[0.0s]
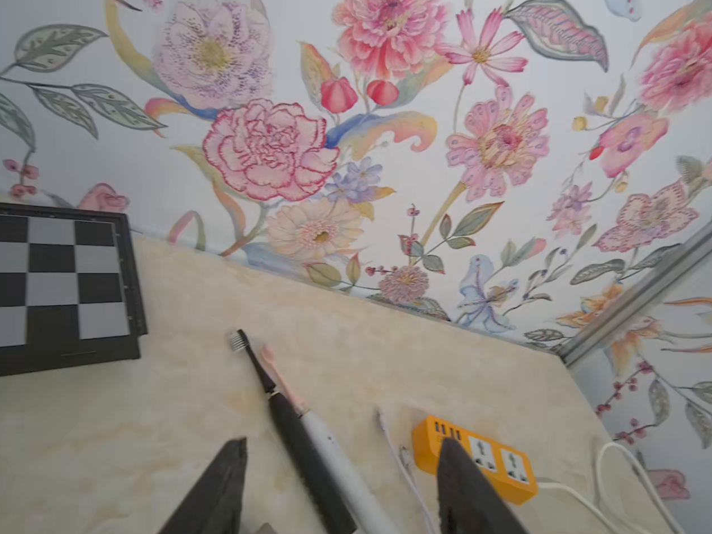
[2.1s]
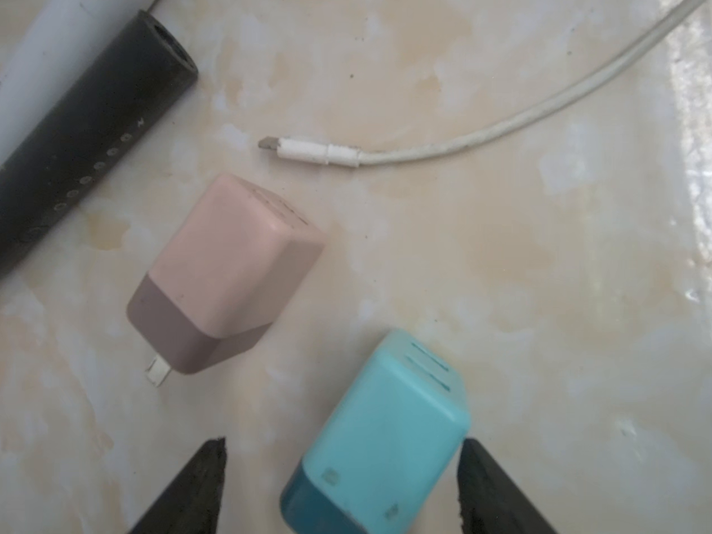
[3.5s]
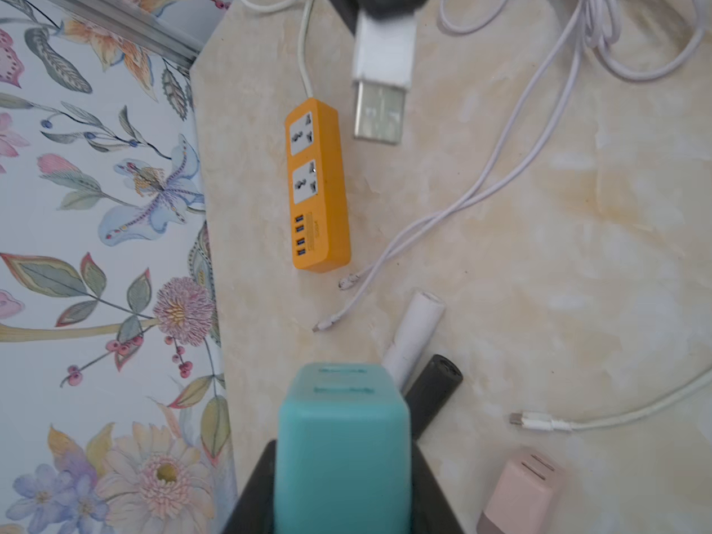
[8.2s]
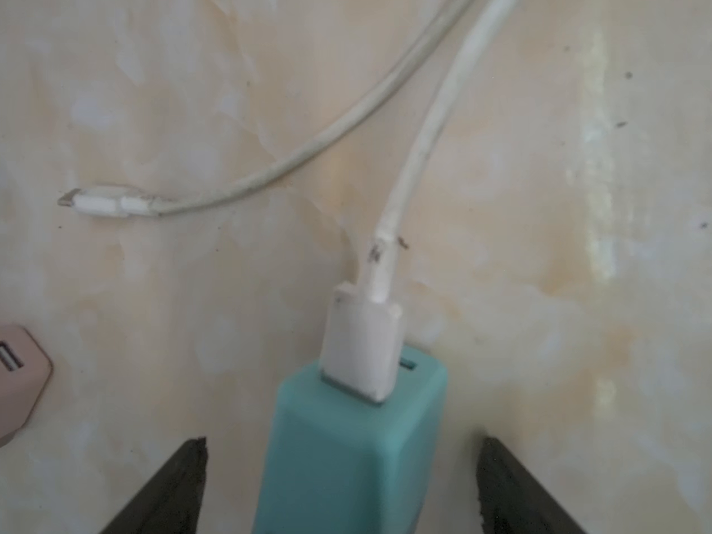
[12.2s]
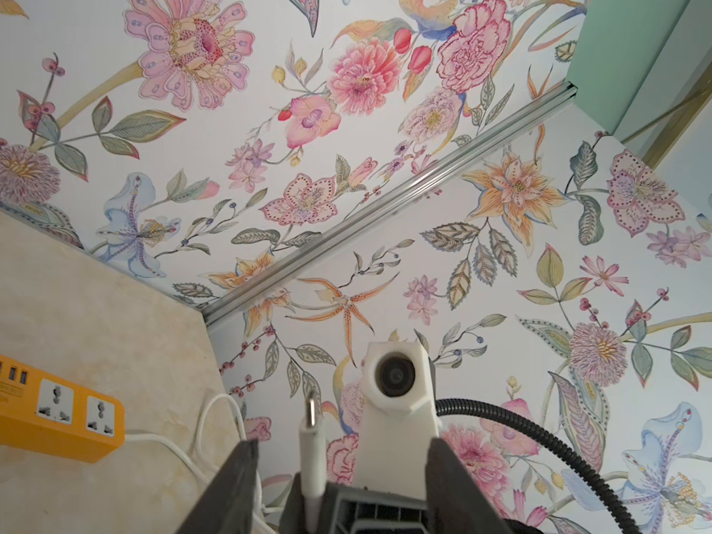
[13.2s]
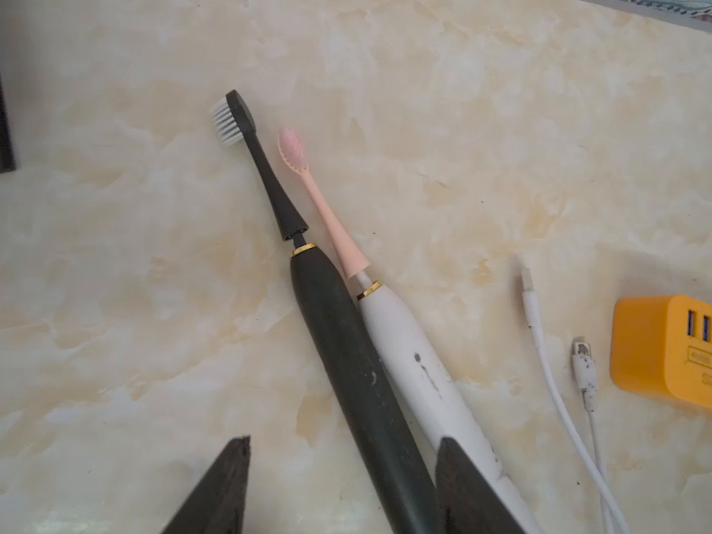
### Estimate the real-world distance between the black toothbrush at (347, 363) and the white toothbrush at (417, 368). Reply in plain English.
The distance from the black toothbrush at (347, 363) to the white toothbrush at (417, 368) is 3.1cm.

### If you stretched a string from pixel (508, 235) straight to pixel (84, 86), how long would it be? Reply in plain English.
Between pixel (508, 235) and pixel (84, 86), the distance is 23.2cm.

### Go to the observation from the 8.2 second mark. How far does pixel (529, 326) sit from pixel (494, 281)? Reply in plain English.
The real-world distance between pixel (494, 281) and pixel (529, 326) is approximately 1.3cm.

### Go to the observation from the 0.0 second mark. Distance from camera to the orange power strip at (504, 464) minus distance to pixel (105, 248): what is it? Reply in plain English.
From the viewpoint, the orange power strip at (504, 464) is farther than pixel (105, 248) by approximately 9.9cm.

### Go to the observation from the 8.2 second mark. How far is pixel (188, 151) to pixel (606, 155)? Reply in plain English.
A straight line from pixel (188, 151) to pixel (606, 155) would be 10.8cm long.

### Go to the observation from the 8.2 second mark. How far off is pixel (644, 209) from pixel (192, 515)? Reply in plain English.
Straight-line distance, pixel (192, 515) to pixel (644, 209): 11.8cm.

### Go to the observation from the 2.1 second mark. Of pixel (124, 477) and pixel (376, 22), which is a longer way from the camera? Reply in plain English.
Depth comparison of pixel (124, 477) and pixel (376, 22): the farther is pixel (124, 477).

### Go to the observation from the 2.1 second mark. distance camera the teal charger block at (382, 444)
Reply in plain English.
The camera is separated from the teal charger block at (382, 444) by 8.1cm.

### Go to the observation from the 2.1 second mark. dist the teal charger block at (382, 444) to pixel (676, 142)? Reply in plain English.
Between the teal charger block at (382, 444) and pixel (676, 142), the distance is 10.8cm.

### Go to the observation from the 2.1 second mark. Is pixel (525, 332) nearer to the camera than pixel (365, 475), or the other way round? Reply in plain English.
In the comparison between pixel (365, 475) and pixel (525, 332), the closer to the camera is pixel (365, 475).

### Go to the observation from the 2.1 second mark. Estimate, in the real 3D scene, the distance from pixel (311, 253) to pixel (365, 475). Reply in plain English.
The real-world distance between pixel (311, 253) and pixel (365, 475) is approximately 5.8cm.

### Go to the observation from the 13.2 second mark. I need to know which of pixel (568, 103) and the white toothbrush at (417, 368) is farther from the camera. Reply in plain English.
Of pixel (568, 103) and the white toothbrush at (417, 368), the one with the larger depth is pixel (568, 103).

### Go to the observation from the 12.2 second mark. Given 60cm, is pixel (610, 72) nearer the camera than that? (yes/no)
no

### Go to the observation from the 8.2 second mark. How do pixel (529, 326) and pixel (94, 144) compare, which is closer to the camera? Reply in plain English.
Of pixel (529, 326) and pixel (94, 144), nearest the camera position is pixel (529, 326).

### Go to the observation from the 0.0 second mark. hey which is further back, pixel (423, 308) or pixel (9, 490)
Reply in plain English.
For pixel (423, 308) versus pixel (9, 490), the deeper object is pixel (423, 308).

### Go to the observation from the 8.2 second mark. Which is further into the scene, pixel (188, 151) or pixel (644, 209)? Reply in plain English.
Of pixel (188, 151) and pixel (644, 209), the one with the larger depth is pixel (188, 151).

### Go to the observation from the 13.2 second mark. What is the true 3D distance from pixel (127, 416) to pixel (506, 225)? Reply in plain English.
Pixel (127, 416) and pixel (506, 225) are 20.8cm apart.

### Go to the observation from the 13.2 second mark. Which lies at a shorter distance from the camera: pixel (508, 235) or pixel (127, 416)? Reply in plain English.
Of pixel (508, 235) and pixel (127, 416), the camera is closer to pixel (127, 416).

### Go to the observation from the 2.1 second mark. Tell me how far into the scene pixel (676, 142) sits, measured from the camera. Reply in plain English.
The estimated depth of pixel (676, 142) from the camera is 10.5cm.

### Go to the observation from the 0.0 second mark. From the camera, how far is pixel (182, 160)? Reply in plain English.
Looking through the camera, pixel (182, 160) is about 43.9cm away.

